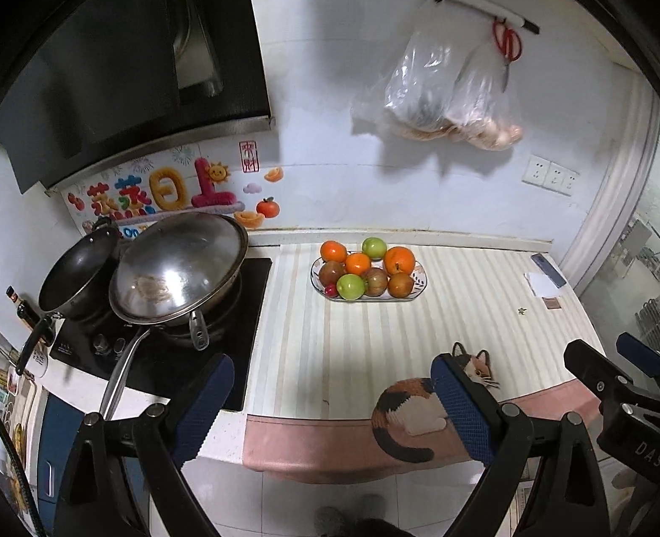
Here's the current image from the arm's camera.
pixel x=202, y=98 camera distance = 14 in
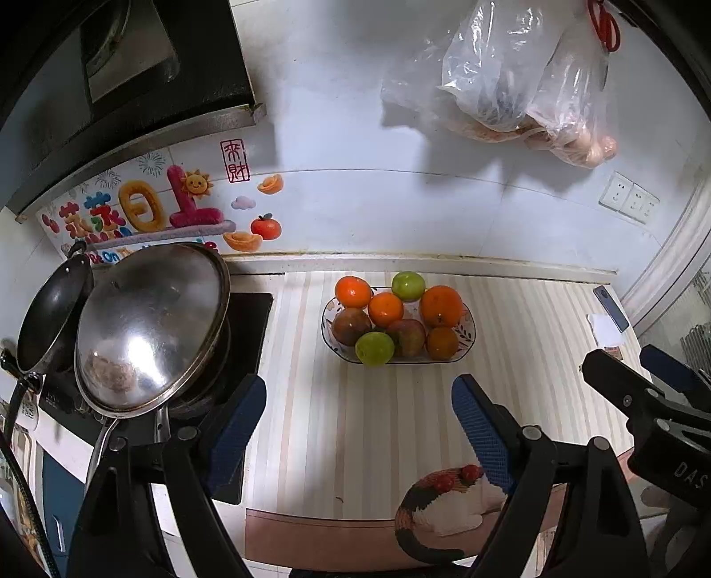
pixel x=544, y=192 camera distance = 16 in
